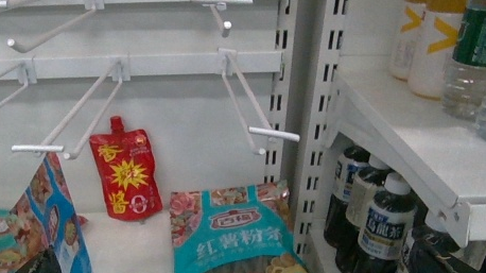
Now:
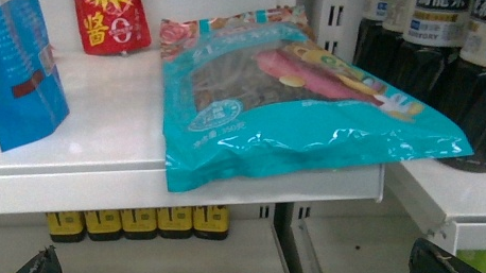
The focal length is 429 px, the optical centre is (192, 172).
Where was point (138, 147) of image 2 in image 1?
out of view
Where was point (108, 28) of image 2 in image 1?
[129, 202]
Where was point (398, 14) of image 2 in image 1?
[356, 215]
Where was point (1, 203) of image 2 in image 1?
out of view
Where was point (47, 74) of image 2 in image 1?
out of view
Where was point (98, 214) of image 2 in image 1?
out of view
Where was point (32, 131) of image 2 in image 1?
out of view
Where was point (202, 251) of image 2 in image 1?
out of view
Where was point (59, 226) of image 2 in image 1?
out of view
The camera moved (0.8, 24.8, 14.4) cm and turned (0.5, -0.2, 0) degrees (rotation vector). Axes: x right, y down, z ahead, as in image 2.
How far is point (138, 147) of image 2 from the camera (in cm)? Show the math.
In image 1: out of view, so can't triangulate
Estimated depth ≈ 34.2 cm
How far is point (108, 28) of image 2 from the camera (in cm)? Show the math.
In image 1: (129, 202)
Lens distortion: small
Corrected for the turn = (129, 202) rotated by (-0.5, 0.2, 0) degrees = (130, 206)
Parallax in y = 206 - 28 = 178 px
Pixels from centre = 206 - 172 = 34 px
Depth = (focal length · move down - pixels from centre · move ahead) / parallax = (429 · 24.8 - 34 · 14.4) / 178 = (10639.2 - 489.6) / 178 = 10149.6 / 178 = 57.0 cm
